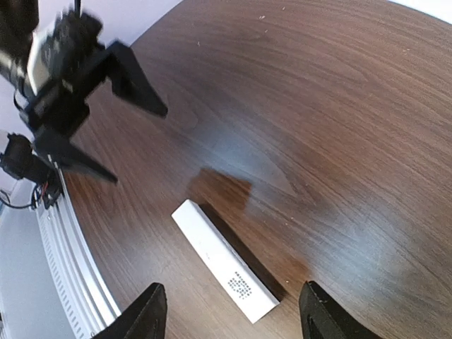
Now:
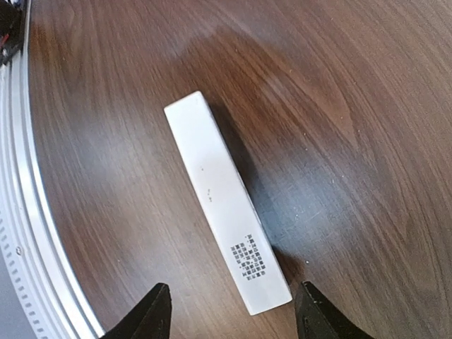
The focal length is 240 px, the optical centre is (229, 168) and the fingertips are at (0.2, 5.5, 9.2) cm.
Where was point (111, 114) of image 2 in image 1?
[143, 227]
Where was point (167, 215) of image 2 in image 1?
[191, 279]
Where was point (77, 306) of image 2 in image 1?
out of view
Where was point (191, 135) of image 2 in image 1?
[189, 225]
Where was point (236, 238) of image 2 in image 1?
[229, 276]
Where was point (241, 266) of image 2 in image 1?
[236, 292]
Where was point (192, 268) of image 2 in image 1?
[215, 308]
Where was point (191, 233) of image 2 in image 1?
[208, 286]
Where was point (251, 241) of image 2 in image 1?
[237, 275]
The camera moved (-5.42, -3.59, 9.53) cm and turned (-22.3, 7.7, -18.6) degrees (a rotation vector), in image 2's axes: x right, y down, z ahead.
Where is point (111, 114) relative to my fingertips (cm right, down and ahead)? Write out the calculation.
In image 1: (143, 227)
Lens distortion: too large to triangulate
Estimated depth ≈ 19.4 cm
Right of the camera ≈ -10.5 cm
Down from the camera ≈ -4.8 cm
Offset = (right, down, depth) − fingertips = (-10.5, -4.8, 19.4) − (0.2, 5.5, 9.2) = (-10.7, -10.3, 10.2) cm
Between the fingers? no
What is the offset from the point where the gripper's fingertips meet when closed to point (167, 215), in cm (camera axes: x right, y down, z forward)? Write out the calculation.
In image 1: (191, 279)
Lens distortion: too large to triangulate
Estimated depth ≈ 17.5 cm
Right of the camera ≈ -4.7 cm
Down from the camera ≈ 3.6 cm
Offset = (right, down, depth) − fingertips = (-4.7, 3.6, 17.5) − (0.2, 5.5, 9.2) = (-4.9, -1.9, 8.3) cm
Between the fingers? no
